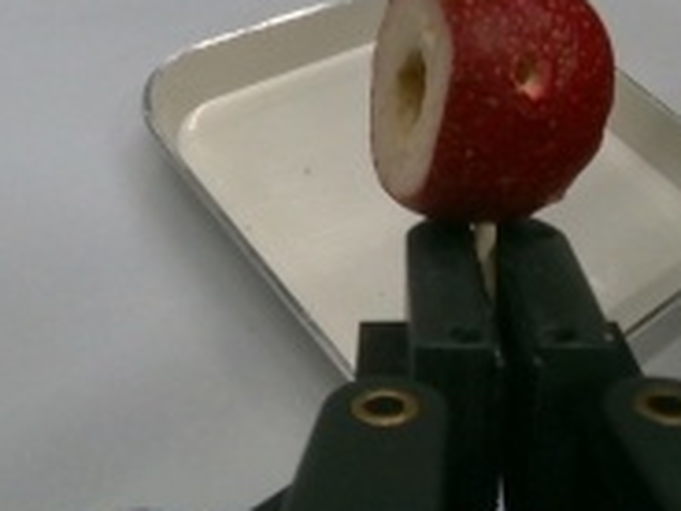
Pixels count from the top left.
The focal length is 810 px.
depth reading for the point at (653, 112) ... 26.3 centimetres
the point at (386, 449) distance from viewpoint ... 6.6 centimetres
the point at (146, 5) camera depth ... 29.2 centimetres
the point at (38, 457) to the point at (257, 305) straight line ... 6.4 centimetres
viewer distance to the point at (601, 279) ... 23.3 centimetres
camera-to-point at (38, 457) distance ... 18.6 centimetres
